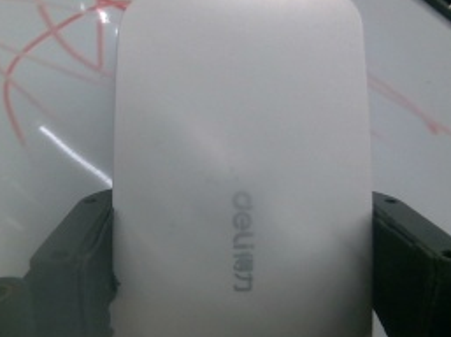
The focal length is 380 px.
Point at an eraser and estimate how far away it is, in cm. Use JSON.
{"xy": [244, 157], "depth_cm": 8.7}
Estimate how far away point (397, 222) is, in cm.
8.0
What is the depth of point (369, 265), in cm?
8.6
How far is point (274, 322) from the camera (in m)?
0.085
